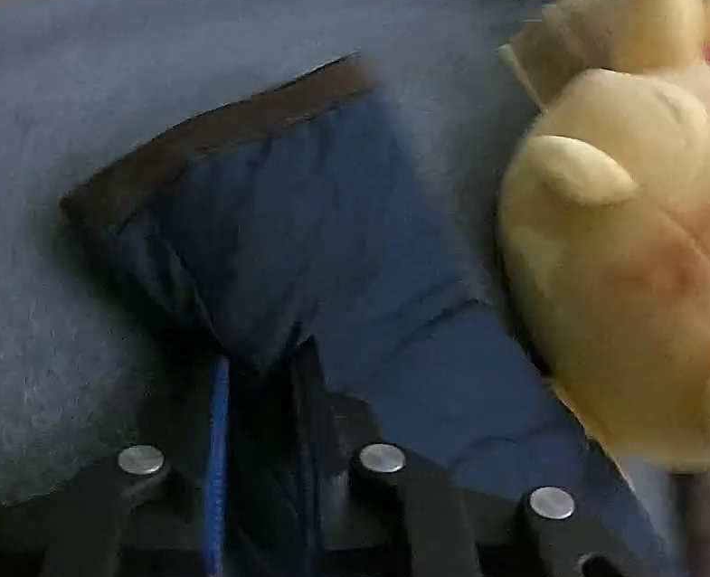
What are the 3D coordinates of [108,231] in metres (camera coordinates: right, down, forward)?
(-0.052, -0.012, 0.110)

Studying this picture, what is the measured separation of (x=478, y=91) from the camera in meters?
0.297

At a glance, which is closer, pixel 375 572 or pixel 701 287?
pixel 375 572

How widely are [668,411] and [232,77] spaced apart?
20.6 cm

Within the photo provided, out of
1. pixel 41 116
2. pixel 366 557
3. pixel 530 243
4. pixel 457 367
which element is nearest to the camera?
pixel 366 557

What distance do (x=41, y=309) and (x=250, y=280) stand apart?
47 mm

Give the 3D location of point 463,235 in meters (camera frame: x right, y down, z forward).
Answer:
(0.047, -0.022, 0.235)

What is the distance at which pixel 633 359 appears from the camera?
19.9 cm

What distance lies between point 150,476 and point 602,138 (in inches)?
8.49

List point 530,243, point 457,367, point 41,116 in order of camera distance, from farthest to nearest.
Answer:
point 530,243 > point 457,367 > point 41,116

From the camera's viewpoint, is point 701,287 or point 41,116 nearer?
point 41,116

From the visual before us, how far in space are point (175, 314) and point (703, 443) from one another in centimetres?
20.5

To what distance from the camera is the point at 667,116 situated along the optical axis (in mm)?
204

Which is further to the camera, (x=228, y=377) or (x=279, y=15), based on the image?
(x=279, y=15)

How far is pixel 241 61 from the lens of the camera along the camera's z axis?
16.9cm

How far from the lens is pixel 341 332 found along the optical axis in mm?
135

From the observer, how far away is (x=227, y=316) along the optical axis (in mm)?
116

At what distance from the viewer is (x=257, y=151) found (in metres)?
0.120

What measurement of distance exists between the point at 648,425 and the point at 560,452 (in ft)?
0.173

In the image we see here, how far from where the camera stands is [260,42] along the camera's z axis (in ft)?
0.591

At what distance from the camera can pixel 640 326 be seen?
195mm

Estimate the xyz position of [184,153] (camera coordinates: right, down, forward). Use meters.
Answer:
(-0.037, -0.029, 0.115)
